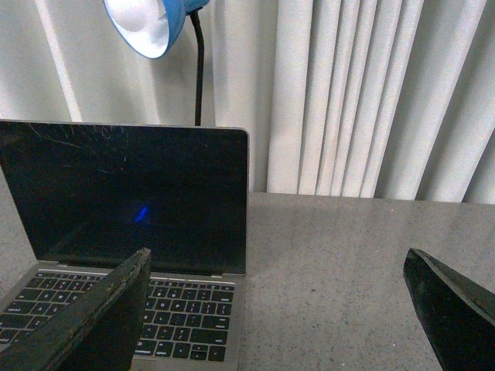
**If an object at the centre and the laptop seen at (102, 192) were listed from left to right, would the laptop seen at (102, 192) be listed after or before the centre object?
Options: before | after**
before

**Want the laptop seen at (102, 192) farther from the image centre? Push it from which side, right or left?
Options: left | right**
right

